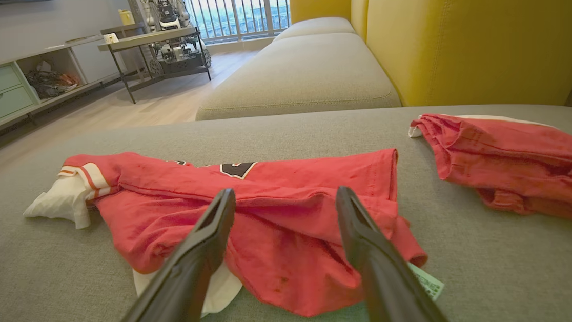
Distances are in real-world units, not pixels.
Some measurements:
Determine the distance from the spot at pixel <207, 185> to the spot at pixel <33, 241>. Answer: 215 mm
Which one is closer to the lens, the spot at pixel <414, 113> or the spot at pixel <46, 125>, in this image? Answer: the spot at pixel <414, 113>
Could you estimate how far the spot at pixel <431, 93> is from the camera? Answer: 557 mm
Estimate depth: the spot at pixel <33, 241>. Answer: 251 mm
